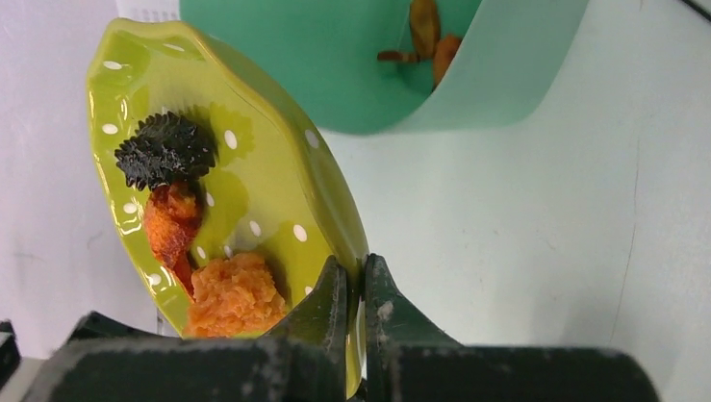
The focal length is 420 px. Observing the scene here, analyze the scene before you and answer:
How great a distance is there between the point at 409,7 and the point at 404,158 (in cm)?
16.3

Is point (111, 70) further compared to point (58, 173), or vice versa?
point (58, 173)

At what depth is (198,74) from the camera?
0.164 metres

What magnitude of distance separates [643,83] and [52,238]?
800mm

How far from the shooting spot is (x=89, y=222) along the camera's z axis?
69.4 cm

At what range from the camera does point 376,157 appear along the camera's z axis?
1.659 feet

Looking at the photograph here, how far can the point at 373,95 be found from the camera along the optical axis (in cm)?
42.3

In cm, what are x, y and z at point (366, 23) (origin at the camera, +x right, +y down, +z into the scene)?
(1.1, -18.7, 44.1)

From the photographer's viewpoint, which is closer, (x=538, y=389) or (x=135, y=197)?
(x=538, y=389)

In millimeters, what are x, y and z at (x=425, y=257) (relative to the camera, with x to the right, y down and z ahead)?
(82, 66, 483)

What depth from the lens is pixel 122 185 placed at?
23.6 cm

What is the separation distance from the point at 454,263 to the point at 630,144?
20.4cm

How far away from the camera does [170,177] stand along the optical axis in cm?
18.7

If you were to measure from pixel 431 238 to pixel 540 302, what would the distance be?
0.132m

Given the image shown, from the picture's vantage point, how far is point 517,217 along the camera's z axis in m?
0.419

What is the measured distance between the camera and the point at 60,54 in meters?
0.611

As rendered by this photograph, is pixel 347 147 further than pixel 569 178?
Yes

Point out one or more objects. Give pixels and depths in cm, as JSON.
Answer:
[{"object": "green bin", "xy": [333, 58], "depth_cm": 39.4}, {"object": "green dotted plate", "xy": [266, 197], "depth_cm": 16.7}]
